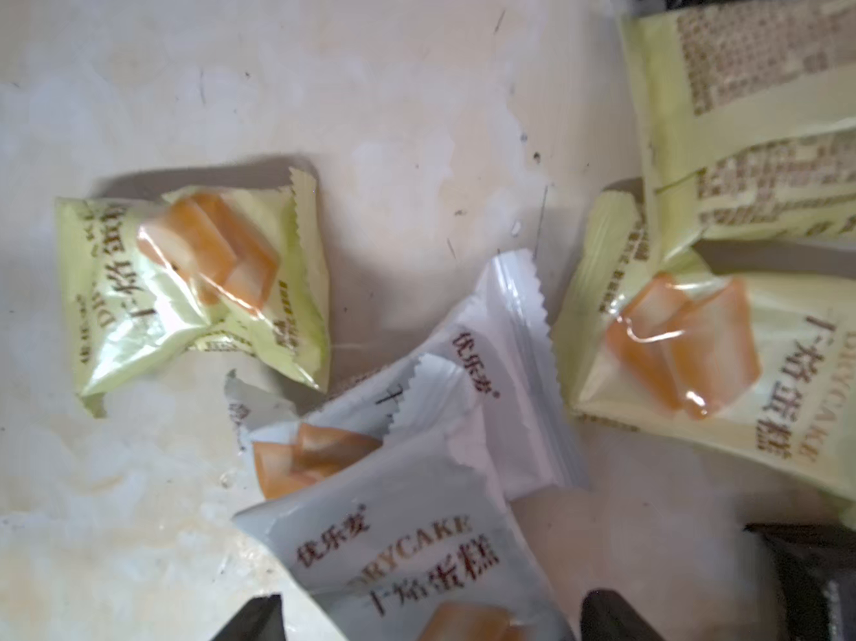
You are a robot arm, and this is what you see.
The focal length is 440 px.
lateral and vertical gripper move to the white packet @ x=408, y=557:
0.004 m to the left; 0.017 m up
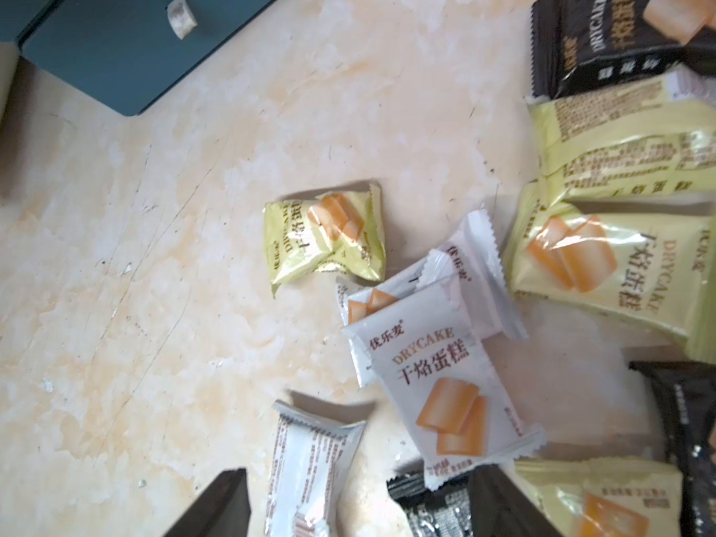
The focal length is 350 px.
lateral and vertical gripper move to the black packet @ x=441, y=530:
0.038 m to the right; 0.066 m down
